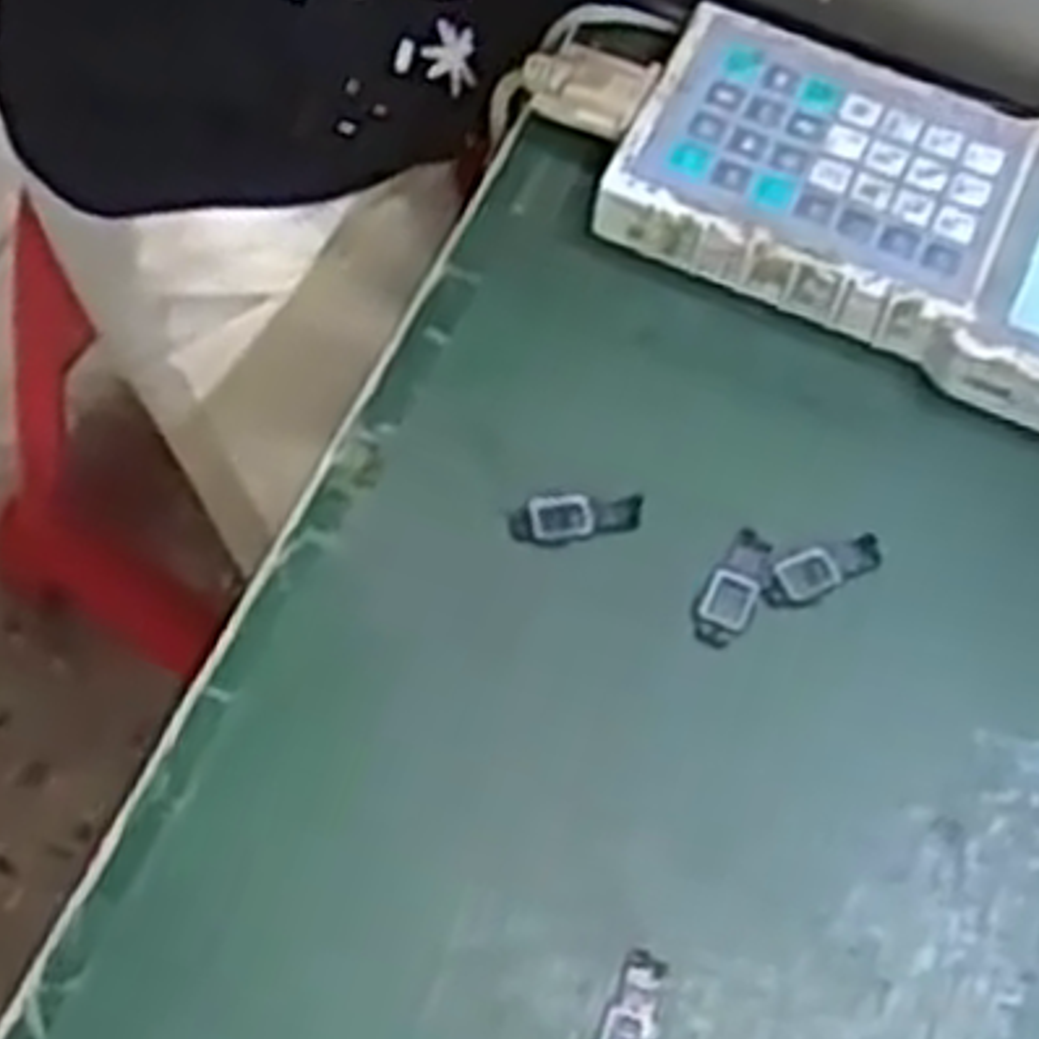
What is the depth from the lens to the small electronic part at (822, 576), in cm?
62.7
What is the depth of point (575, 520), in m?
0.625
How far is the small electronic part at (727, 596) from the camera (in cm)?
62.1
